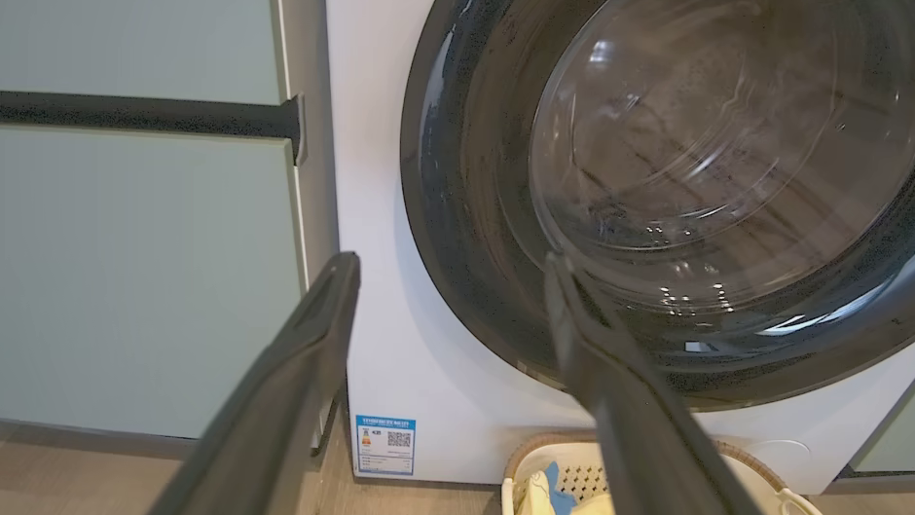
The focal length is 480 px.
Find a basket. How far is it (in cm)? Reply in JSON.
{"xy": [569, 450], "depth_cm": 51.8}
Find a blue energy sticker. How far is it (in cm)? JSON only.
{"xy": [384, 432], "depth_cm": 54.3}
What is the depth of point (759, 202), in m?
0.40
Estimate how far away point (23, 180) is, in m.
0.39
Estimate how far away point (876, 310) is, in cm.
38.2
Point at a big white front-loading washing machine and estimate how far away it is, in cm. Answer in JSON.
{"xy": [704, 72], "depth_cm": 35.1}
